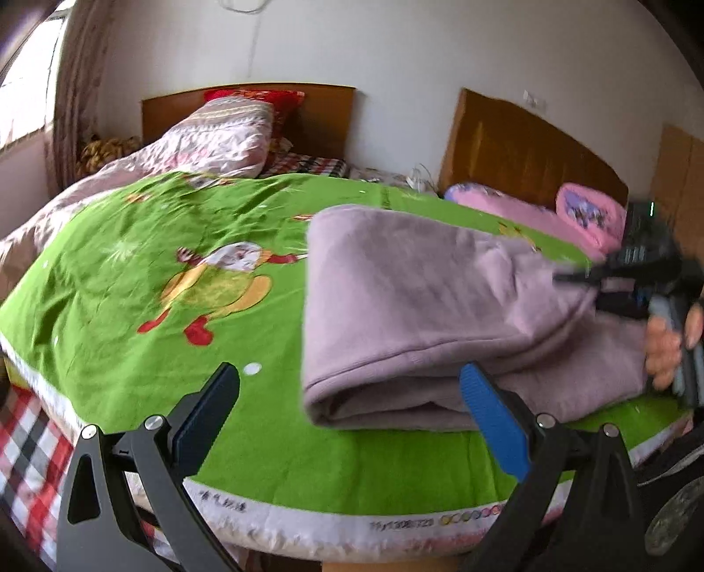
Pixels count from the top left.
camera depth of the spot at x=506, y=449: 6.4 cm
headboard visible: 1
green bedspread position in the image: x=176, y=272
